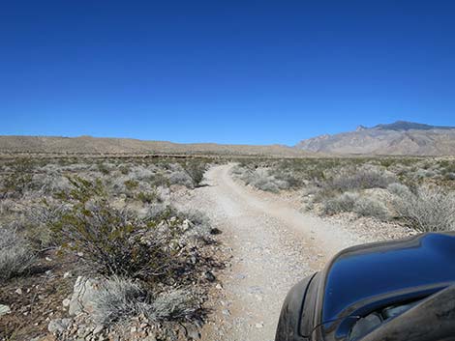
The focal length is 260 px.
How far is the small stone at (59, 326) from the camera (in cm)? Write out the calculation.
Endpoints: (47, 326), (70, 324)
Actual size ≈ 26.4 cm
Size in the image = √((70 − 47)² + (326 − 324)²) = 23 px
Depth = focal length × actual size / size in the image = 260 × 26.4 / 23 = 298.4 cm
